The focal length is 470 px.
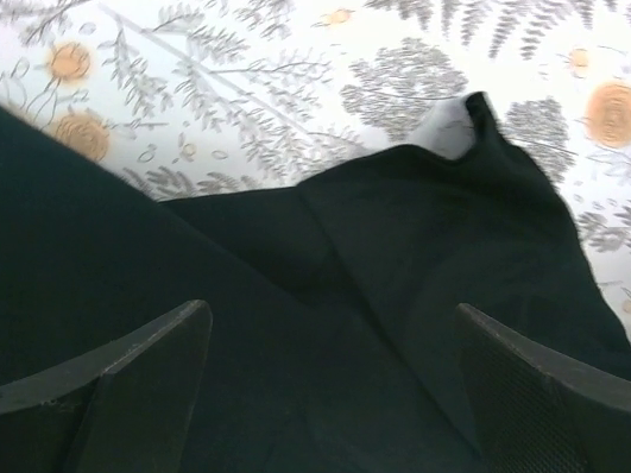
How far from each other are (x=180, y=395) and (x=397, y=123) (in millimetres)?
204

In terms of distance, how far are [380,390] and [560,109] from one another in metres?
0.206

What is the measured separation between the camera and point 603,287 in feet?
0.991

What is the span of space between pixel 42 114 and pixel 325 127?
0.151 meters

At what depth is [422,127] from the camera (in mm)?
276

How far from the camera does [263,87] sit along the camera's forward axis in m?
0.264

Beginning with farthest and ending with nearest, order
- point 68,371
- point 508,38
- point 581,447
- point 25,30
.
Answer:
1. point 508,38
2. point 25,30
3. point 68,371
4. point 581,447

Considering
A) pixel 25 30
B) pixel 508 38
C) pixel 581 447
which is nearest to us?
pixel 581 447

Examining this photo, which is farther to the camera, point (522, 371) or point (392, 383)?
point (392, 383)

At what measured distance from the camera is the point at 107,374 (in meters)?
0.088

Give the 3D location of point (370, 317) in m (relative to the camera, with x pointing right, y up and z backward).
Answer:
(0.032, -0.048, -0.272)

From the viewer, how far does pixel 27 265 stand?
257 mm

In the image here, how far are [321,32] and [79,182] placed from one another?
0.155 m

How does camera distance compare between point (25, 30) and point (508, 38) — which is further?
point (508, 38)

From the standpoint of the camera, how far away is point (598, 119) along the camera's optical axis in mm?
289

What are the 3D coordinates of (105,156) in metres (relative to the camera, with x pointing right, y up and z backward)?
(-0.114, 0.043, -0.258)

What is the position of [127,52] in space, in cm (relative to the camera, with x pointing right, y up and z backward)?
(-9.9, 9.7, -25.4)

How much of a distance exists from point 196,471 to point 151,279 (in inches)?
4.76

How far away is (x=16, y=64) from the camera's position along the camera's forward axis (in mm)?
248

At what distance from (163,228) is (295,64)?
0.116 meters

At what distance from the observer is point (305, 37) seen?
0.264m

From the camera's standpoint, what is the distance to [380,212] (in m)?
0.267

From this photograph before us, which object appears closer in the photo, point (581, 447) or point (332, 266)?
point (581, 447)
